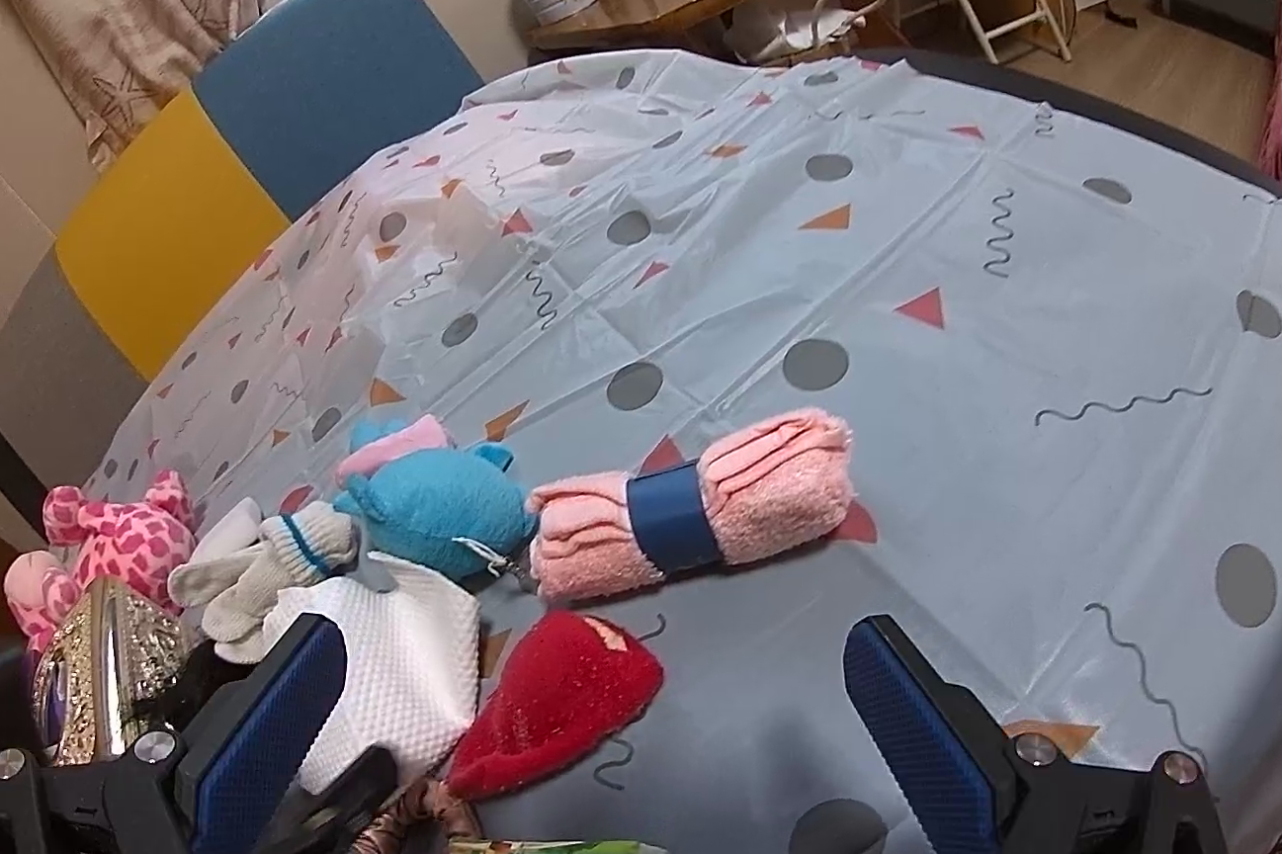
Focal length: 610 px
Question: If the image is turned a quarter turn counterclockwise, does the pink checked plush @ (x=137, y=543) end up lower or higher than the blue plush @ (x=428, y=498)?
Answer: Lower

Question: Is the pink checked plush @ (x=137, y=543) closer to the left or right edge of the photo?
Answer: Left

